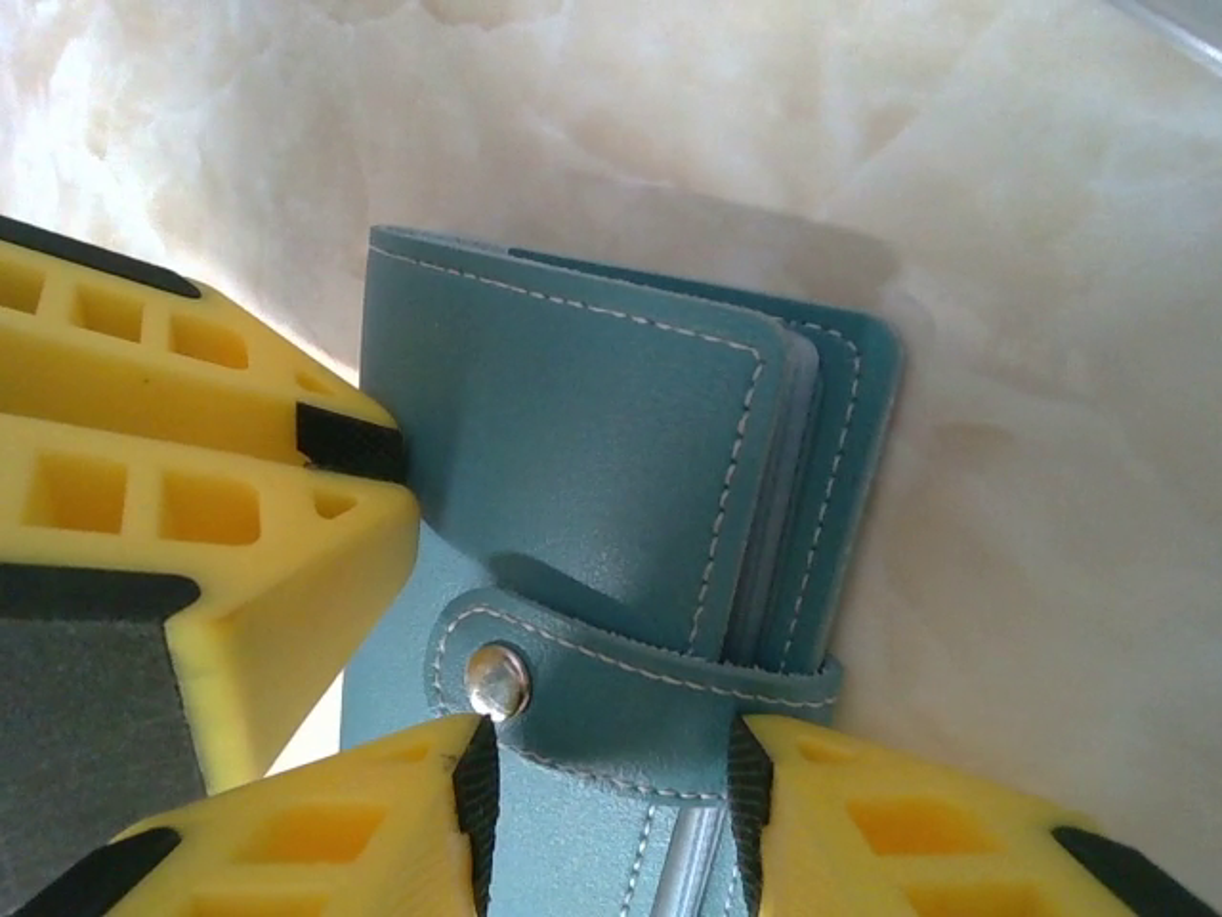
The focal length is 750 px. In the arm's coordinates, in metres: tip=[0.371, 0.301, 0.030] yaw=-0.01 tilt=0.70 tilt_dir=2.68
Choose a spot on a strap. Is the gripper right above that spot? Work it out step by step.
Strap: pixel (629, 688)
Where the gripper would land: (620, 747)
Offset right in the image ≈ 0.001 m
Offset up in the image ≈ 0.008 m
Image right, in the arm's axes = (cos(yaw), sin(yaw)) = (cos(-0.01), sin(-0.01)) = (1.000, -0.010)
Image up, in the arm's axes = (-sin(yaw), cos(yaw)) = (0.010, 1.000)
Move = offset right * image right + offset up * image up = 0.001 * (1.000, -0.010) + 0.008 * (0.010, 1.000) = (0.001, 0.008) m
Target = tip + move = (0.371, 0.301) + (0.001, 0.008) = (0.372, 0.309) m
Length of the move = sqrt(0.001^2 + 0.008^2) = 0.008 m
Lined up (within 0.02 m)? 0.008 < 0.02, so yes
